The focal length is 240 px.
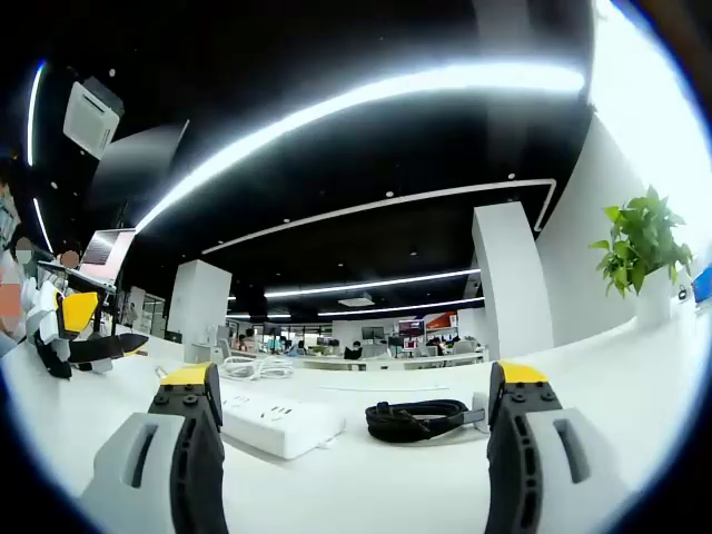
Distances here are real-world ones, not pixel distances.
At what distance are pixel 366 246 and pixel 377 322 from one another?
202.4cm

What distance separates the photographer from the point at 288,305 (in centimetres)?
514.7

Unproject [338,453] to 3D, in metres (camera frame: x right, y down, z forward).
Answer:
(-0.012, 0.134, 0.127)

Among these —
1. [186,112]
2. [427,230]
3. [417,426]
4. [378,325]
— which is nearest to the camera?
[417,426]

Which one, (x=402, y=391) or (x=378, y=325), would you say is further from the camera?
(x=378, y=325)

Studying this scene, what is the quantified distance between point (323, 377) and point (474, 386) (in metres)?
0.490

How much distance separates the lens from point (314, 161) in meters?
2.213

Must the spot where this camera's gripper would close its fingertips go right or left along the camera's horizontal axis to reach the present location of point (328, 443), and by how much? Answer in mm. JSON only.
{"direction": "left", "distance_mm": 32}

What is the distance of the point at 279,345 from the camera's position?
452.0 centimetres

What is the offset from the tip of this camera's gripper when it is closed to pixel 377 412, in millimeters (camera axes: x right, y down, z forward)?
(9, 80, 57)

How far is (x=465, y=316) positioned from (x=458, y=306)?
270 mm

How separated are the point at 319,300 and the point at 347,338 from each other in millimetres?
1048

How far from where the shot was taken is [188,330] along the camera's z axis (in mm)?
3417

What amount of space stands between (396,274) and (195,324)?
4.048 meters

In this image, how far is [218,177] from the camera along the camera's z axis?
2310 millimetres

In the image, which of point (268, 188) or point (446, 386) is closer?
point (446, 386)

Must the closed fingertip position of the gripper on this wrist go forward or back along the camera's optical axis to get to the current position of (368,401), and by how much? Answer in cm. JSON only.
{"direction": "forward", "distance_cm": 20.5}

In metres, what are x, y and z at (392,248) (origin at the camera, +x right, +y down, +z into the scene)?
(0.598, -0.272, 3.780)

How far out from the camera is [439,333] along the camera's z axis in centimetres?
448.2

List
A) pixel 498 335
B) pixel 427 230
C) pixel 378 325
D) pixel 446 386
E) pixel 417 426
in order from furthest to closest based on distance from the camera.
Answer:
pixel 378 325 > pixel 427 230 > pixel 498 335 > pixel 446 386 > pixel 417 426

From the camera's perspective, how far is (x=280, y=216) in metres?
3.031

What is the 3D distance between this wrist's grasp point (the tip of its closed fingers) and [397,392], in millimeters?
344

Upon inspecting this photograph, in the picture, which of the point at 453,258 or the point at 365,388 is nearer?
the point at 365,388

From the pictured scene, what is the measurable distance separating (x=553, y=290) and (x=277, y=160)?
371.8 centimetres

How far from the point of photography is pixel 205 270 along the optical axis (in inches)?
164.37

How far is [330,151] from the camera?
2.095 meters

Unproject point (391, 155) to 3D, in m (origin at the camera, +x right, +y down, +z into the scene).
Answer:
(0.350, -1.081, 2.106)
